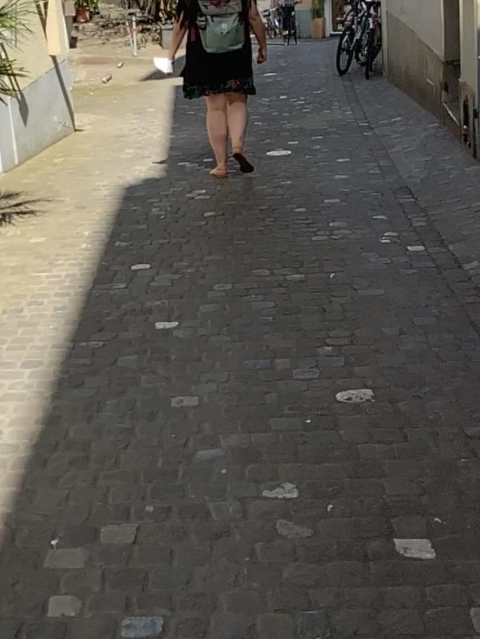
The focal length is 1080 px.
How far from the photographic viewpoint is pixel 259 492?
2994 millimetres

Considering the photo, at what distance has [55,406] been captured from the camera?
11.8 ft

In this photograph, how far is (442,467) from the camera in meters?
3.10

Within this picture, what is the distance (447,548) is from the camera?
107 inches

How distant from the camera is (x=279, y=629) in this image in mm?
2421

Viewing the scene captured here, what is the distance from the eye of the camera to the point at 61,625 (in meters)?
2.45

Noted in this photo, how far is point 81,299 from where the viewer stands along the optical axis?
4711 mm

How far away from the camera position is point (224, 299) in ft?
15.3

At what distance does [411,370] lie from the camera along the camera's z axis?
380 cm
